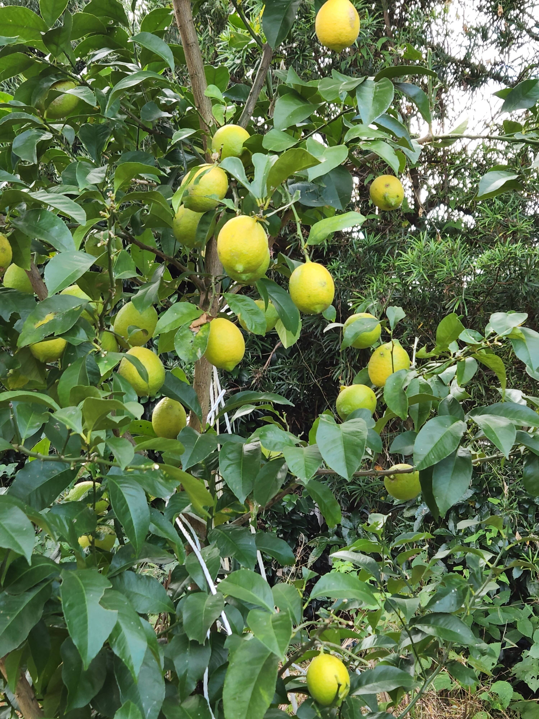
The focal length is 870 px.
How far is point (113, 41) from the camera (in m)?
1.423
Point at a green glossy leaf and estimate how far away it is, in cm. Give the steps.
Position in the image: (86, 611)
Endpoints: (80, 569), (88, 667)
Apparent span = sqrt((88 - 80)**2 + (667 - 569)**2) = 98 px
Real span ~ 10.8 cm
Distance = focal length * real span / apparent span = 870 * 10.8 / 98 = 95.9 cm
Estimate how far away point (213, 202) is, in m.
1.202
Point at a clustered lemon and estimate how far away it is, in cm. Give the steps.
Position in the image: (242, 244)
Endpoints: (240, 272), (244, 215)
Apparent span = sqrt((244 - 240)**2 + (272 - 215)**2) = 57 px
Real span ~ 7.7 cm
Distance = focal length * real span / apparent span = 870 * 7.7 / 57 = 117.5 cm
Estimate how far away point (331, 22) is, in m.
1.258
